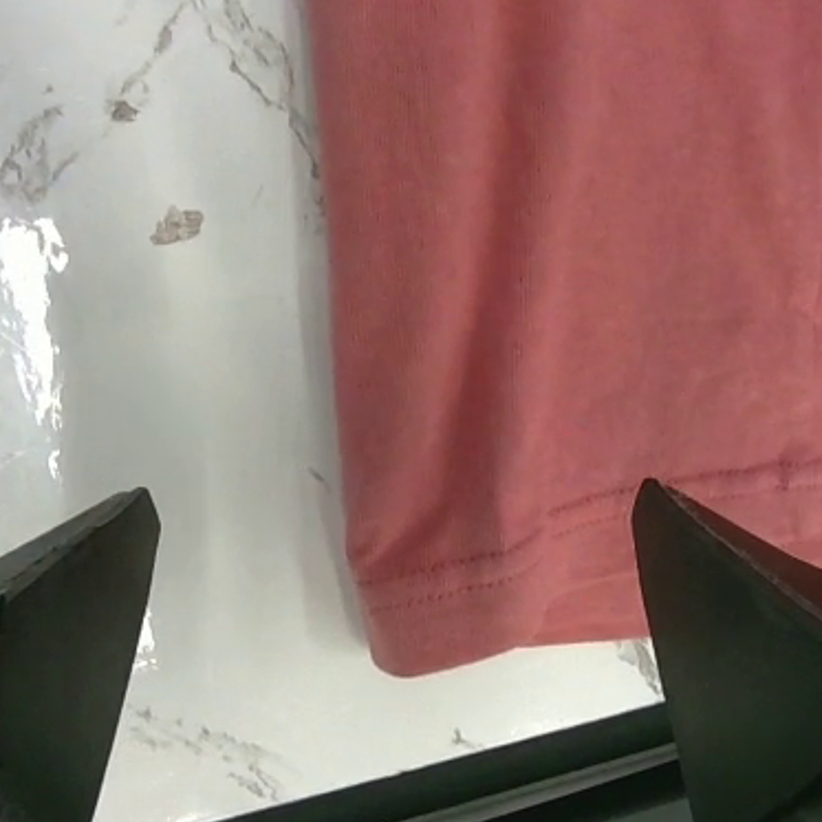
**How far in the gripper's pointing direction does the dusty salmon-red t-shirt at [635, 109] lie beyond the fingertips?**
about 92 mm

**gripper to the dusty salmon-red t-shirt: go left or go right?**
right

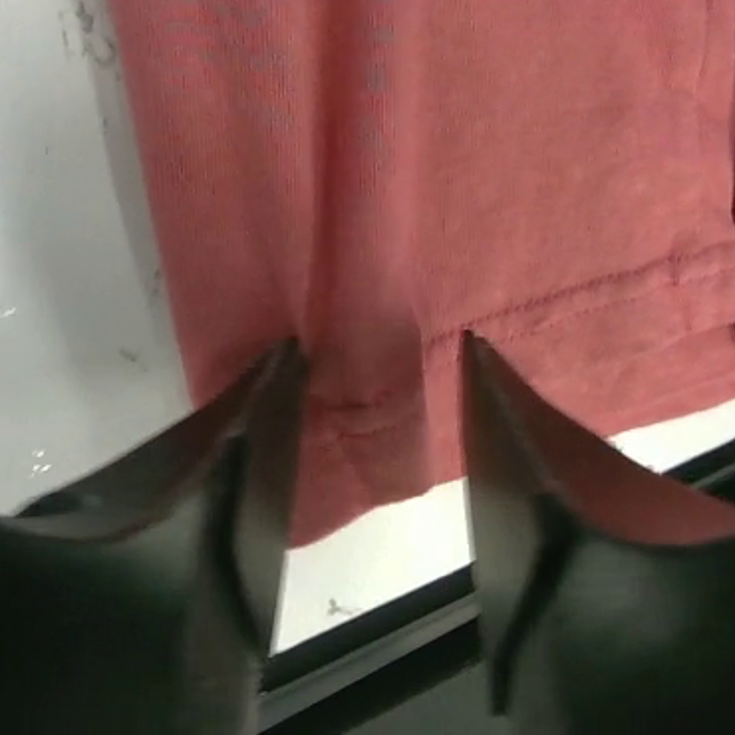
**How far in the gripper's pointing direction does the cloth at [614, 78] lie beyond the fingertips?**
about 49 mm

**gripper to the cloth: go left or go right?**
right

